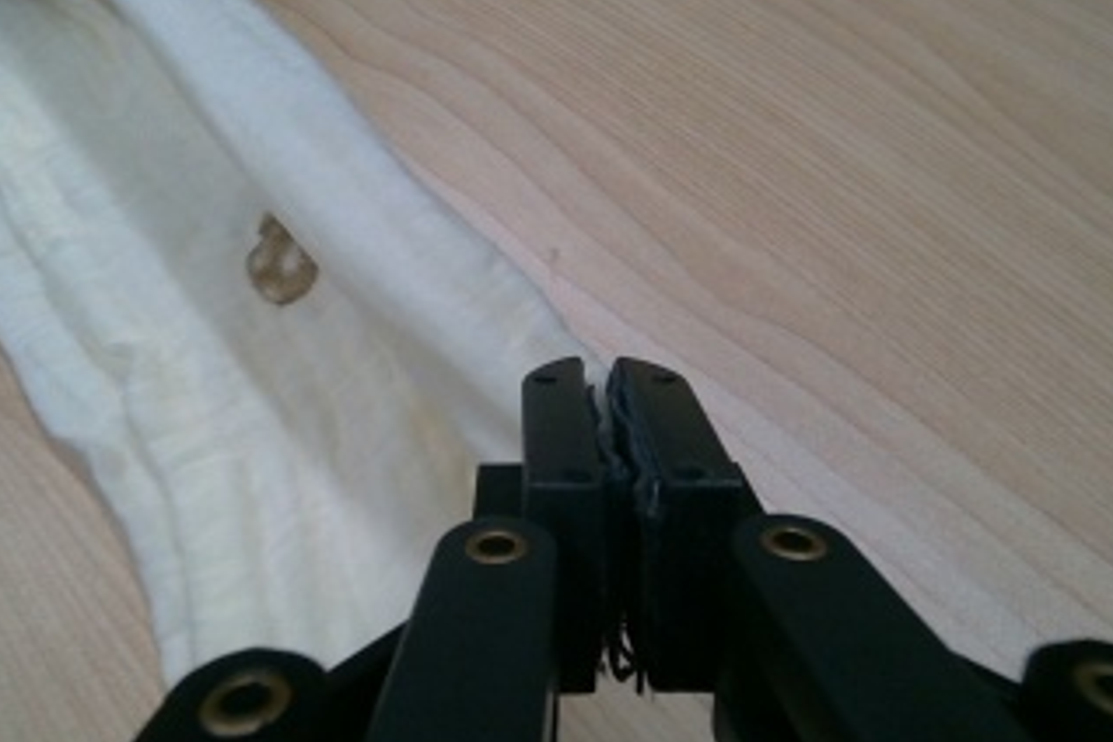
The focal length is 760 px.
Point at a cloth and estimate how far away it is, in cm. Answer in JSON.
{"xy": [89, 106], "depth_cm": 20.5}
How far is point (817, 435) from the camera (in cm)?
16.1
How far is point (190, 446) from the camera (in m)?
0.157
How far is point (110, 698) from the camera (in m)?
0.136
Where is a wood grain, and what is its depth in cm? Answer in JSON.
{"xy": [866, 176], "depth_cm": 19.7}
